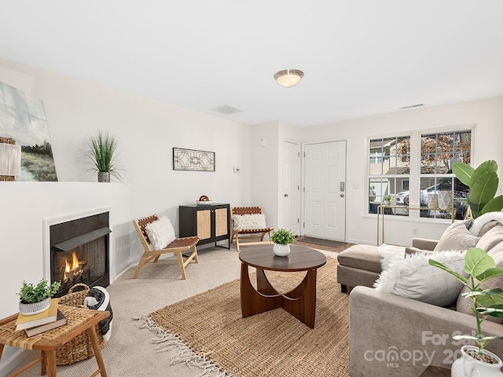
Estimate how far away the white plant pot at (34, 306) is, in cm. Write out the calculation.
Edges: (18, 308), (50, 304)
Physical size ≈ 16.7 cm
Apparent size = √((50 - 18)² + (308 - 304)²) = 32 px
Focal length ≈ 270 px
Distance from the camera = focal length · physical size / apparent size = 270 · 16.7 / 32 = 140.9 cm
